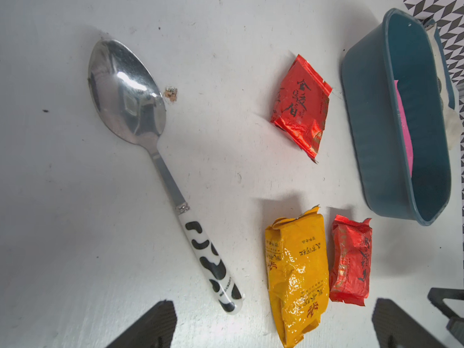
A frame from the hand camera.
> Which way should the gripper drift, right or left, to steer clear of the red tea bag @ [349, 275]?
left
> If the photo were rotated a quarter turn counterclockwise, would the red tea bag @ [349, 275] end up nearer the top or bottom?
top
